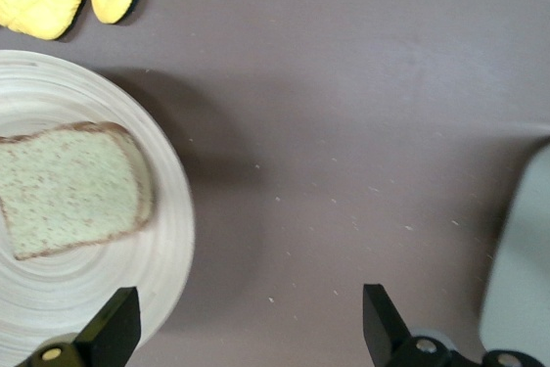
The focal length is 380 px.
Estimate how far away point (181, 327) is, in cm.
45.1
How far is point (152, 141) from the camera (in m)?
0.36
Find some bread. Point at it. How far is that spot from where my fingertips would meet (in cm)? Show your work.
Where the fingertips would meet: pixel (251, 292), depth ~ 16.4 cm
Bread: pixel (65, 201), depth ~ 36.4 cm
Ahead = object depth - fingertip depth = 36.4 - 16.4 = 20.0 cm
Right of the fingertips ~ -19.3 cm
Down from the fingertips ~ -1.4 cm
Straight-line distance = sqrt(ahead**2 + right**2 + down**2) = sqrt(20.0**2 + (-19.3)**2 + (-1.4)**2) = 27.8 cm
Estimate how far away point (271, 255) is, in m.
0.42
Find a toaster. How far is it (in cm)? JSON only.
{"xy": [542, 260], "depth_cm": 31.4}
